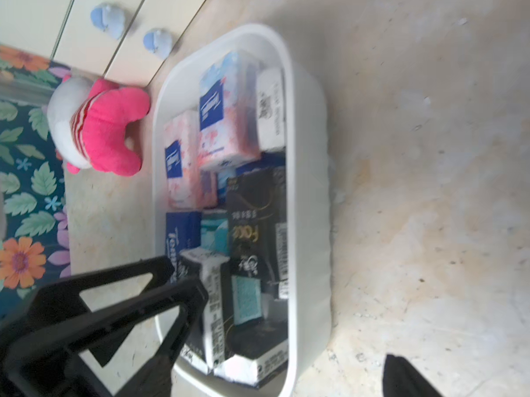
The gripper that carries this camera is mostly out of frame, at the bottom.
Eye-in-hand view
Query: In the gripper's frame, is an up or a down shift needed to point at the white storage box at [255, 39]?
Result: up
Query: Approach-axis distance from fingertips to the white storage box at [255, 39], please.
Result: 15.9 centimetres
